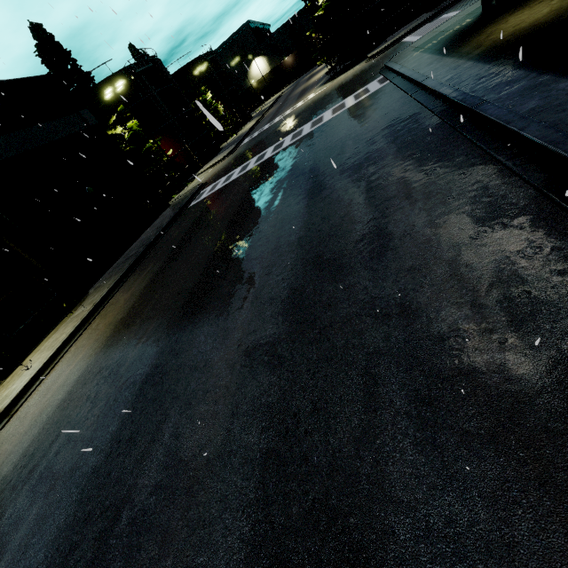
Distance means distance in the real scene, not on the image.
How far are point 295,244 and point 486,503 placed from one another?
18.9 feet

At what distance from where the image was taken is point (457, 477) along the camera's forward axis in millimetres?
2391

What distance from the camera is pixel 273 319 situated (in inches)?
211

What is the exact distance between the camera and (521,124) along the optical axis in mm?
5016

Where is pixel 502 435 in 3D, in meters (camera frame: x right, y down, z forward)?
(1.87, 1.29, 2.43)

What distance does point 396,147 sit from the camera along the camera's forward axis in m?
8.01

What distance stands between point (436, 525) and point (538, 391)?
1441mm

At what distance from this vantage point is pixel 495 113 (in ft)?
19.0

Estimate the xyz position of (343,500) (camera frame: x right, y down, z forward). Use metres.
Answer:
(0.57, 2.07, 2.71)

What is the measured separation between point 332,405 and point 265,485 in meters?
1.16

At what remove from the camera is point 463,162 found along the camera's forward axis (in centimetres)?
567

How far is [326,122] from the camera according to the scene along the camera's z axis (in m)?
15.6

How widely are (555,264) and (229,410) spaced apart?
459 cm

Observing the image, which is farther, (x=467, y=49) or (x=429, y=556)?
(x=467, y=49)

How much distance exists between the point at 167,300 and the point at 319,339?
649 centimetres

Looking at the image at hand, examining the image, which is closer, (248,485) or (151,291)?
(248,485)

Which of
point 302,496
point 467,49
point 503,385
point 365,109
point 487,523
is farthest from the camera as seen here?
point 365,109

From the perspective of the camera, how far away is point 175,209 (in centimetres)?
2158

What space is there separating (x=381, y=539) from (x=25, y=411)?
11.3m

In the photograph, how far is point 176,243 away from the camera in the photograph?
14320mm

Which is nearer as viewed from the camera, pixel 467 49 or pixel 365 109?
pixel 467 49

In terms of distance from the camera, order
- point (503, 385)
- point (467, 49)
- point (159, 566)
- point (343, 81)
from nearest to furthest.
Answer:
point (503, 385) < point (159, 566) < point (467, 49) < point (343, 81)

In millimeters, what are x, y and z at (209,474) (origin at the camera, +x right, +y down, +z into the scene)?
(-982, 2493, 3719)
